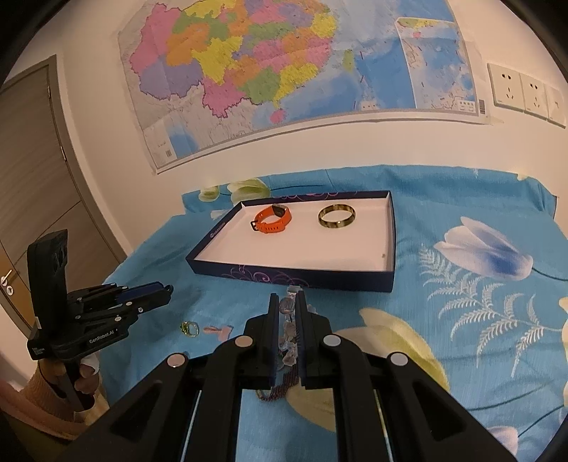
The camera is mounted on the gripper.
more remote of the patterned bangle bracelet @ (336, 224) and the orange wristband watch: the orange wristband watch
